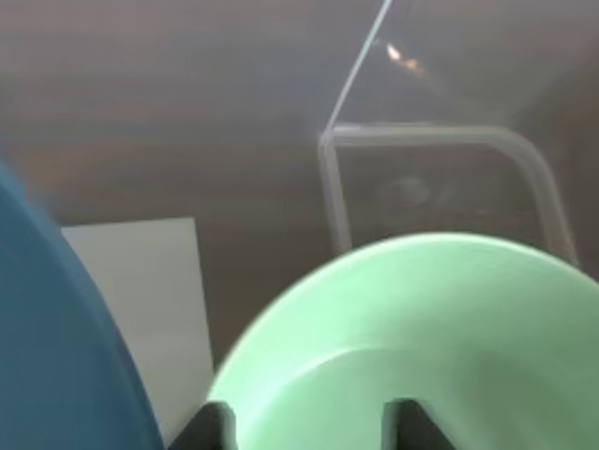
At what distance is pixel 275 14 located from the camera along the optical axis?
0.771 ft

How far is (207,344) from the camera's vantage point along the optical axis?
0.624ft

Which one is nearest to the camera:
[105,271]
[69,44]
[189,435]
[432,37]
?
[189,435]

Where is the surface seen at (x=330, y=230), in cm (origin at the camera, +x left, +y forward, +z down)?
(-0.9, 21.1, 0.1)

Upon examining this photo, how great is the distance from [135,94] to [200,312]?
6.6 cm

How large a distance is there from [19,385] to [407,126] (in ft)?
0.478

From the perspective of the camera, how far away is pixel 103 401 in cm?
11.6

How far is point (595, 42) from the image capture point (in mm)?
275

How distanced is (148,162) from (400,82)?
8.8 centimetres

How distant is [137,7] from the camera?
0.221 metres

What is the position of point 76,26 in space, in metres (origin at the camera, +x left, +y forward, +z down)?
(0.065, 0.212, -0.058)

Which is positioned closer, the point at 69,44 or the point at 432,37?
the point at 69,44

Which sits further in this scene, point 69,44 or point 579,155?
point 579,155

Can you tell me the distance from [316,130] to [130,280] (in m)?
0.072

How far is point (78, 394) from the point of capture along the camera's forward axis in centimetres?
11.9

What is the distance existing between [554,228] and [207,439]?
178 millimetres

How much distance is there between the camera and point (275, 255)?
20.4cm

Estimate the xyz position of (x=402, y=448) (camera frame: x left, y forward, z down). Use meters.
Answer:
(-0.012, 0.083, 0.025)

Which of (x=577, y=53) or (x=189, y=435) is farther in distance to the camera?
(x=577, y=53)

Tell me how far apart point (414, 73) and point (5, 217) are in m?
0.159

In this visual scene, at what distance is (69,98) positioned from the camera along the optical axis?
0.203 meters

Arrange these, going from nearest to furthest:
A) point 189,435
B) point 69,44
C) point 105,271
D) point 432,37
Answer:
point 189,435 < point 105,271 < point 69,44 < point 432,37

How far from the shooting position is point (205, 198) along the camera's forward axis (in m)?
0.203
